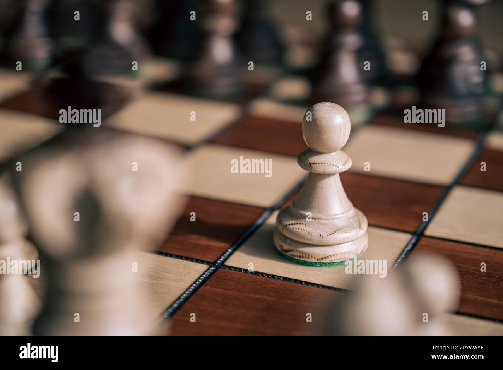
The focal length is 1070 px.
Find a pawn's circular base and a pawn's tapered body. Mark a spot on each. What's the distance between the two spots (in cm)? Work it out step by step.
Pawn's circular base: pixel (319, 250), depth ≈ 30.3 cm
Pawn's tapered body: pixel (322, 196), depth ≈ 30.6 cm
Difference across the image ≈ 1.5 cm
Depth difference = 30.6 - 30.3 = 0.3 cm
Total distance = √(difference across the image² + depth difference²) = √(1.5² + 0.3²) = 1.5 cm
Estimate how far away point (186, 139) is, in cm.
40.7
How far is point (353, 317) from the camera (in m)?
0.17
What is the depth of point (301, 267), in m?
0.31
